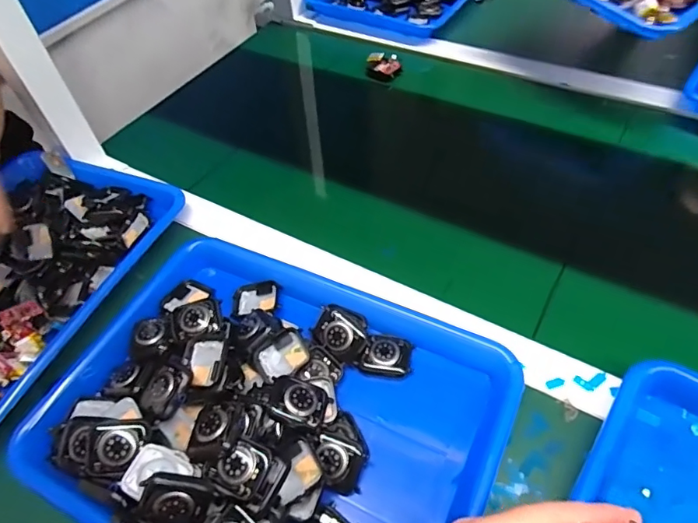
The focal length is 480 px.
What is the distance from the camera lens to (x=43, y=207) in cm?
50.3

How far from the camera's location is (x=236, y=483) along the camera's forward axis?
0.312 metres

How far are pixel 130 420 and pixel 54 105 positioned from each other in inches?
14.76

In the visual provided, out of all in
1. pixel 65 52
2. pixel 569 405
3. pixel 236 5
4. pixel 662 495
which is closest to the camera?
pixel 662 495

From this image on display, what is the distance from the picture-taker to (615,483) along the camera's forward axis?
33.4 centimetres

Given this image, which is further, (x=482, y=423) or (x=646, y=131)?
(x=646, y=131)

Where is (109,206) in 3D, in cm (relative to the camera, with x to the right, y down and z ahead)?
(-25.8, -5.7, 51.7)

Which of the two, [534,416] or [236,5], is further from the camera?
[236,5]

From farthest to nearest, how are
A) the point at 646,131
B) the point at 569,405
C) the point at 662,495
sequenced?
the point at 646,131
the point at 569,405
the point at 662,495

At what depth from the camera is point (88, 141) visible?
22.79 inches

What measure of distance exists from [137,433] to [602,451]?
323mm

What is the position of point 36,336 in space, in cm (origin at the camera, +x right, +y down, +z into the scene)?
(-28.1, 6.9, 42.7)

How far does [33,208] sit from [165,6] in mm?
1038

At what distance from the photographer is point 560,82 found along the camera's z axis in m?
0.653

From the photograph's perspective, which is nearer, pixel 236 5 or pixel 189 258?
pixel 189 258

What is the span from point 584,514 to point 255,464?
198 mm

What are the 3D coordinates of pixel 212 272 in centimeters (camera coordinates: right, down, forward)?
(-13.7, 1.2, 47.7)

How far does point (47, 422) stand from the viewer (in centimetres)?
36.4

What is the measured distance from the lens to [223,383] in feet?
1.201

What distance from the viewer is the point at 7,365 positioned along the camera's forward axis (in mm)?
402

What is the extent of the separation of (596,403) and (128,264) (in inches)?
16.89

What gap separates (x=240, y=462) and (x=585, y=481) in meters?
0.231

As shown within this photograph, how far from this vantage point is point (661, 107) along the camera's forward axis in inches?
23.73
